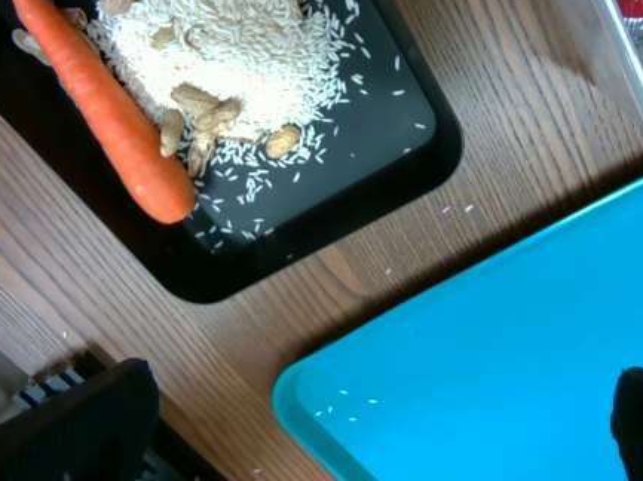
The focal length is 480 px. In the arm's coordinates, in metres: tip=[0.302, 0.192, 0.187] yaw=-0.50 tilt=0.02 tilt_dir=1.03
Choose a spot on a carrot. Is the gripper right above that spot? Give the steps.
Carrot: pixel (152, 174)
Going straight down, the gripper lands at: (385, 127)
Error right in the picture ~ -0.124 m
Error up in the picture ~ -0.020 m
Picture right, in the arm's axes = (cos(yaw), sin(yaw)) = (cos(-0.50), sin(-0.50)) = (0.878, -0.479)
Picture up, in the arm's axes = (-sin(yaw), cos(yaw)) = (0.479, 0.878)
Move = error right * picture right + error up * picture up = -0.124 * (0.878, -0.479) + (-0.020) * (0.479, 0.878) = (-0.118, 0.042) m
New position = tip + move = (0.302, 0.192) + (-0.118, 0.042) = (0.184, 0.234) m
Length of the move = sqrt((-0.118)**2 + 0.042**2) = 0.125 m
Lined up (within 0.02 m)? 0.125 >= 0.02, so no
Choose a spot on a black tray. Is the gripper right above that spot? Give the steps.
Black tray: pixel (389, 159)
Going straight down, the gripper lands at: (385, 127)
Error right in the picture ~ 0.002 m
Error up in the picture ~ -0.019 m
Picture right, in the arm's axes = (cos(yaw), sin(yaw)) = (cos(-0.50), sin(-0.50)) = (0.878, -0.479)
Picture up, in the arm's axes = (-sin(yaw), cos(yaw)) = (0.479, 0.878)
Move = error right * picture right + error up * picture up = 0.002 * (0.878, -0.479) + (-0.019) * (0.479, 0.878) = (-0.007, -0.018) m
New position = tip + move = (0.302, 0.192) + (-0.007, -0.018) = (0.295, 0.174) m
Length of the move = sqrt((-0.007)**2 + (-0.018)**2) = 0.019 m
Lined up (within 0.02 m)? 0.019 < 0.02, so yes
